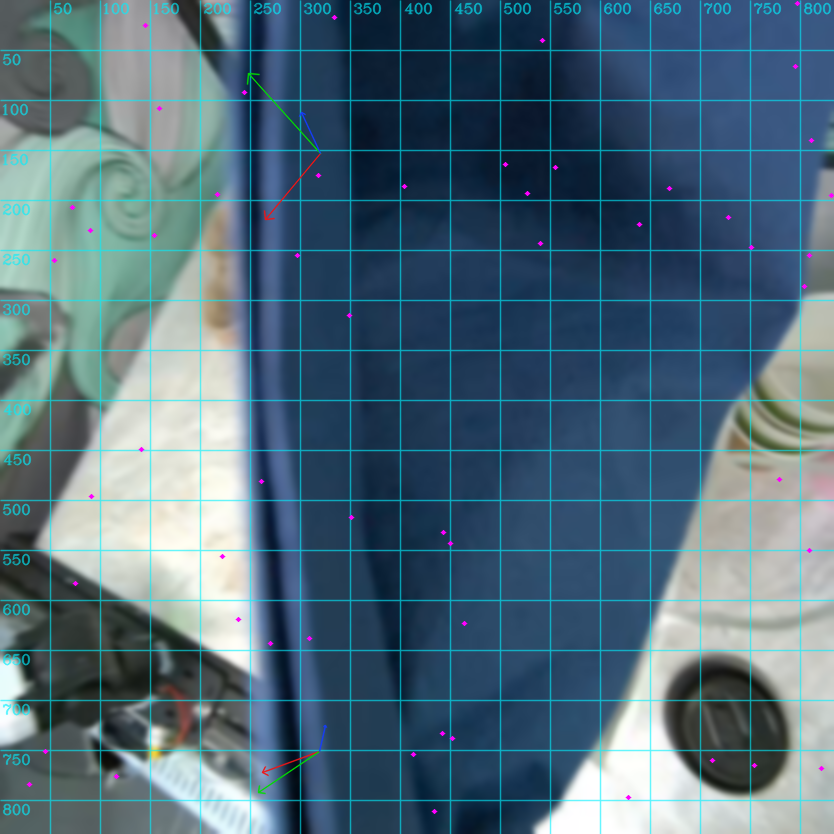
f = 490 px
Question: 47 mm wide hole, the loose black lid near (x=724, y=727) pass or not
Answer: Nope

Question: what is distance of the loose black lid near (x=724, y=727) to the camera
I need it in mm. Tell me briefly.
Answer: Looks like 395 mm.

